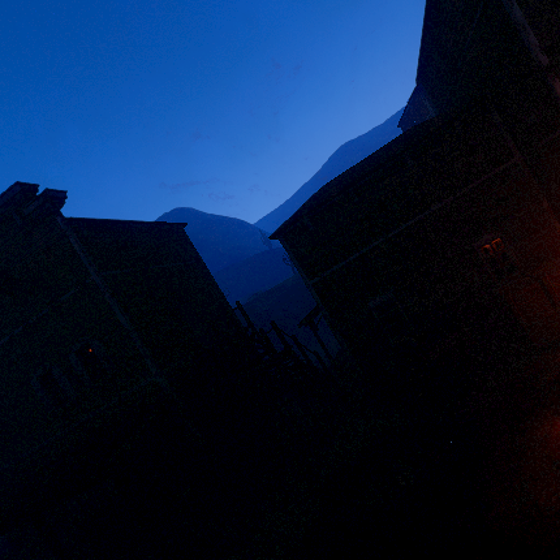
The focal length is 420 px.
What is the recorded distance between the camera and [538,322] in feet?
36.3

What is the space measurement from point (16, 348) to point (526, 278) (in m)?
17.7

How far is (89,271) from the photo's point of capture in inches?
590

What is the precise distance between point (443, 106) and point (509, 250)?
1018cm

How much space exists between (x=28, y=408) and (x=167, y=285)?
6.83m

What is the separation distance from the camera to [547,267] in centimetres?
1165

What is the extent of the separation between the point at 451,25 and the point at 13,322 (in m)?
18.5

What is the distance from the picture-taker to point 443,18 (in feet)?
47.0

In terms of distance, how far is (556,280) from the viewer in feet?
35.8

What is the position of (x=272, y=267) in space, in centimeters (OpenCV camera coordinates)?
(-97, -192, 7372)

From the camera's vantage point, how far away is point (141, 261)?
58.1ft

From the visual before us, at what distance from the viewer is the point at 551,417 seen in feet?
26.4

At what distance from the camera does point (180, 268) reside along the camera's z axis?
65.9 ft

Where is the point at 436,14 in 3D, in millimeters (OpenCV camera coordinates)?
(5427, -9024, 14379)

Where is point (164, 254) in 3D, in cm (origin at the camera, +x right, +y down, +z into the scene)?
(-514, -107, 1960)

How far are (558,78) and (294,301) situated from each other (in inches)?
1359

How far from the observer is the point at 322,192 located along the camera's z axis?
1561cm
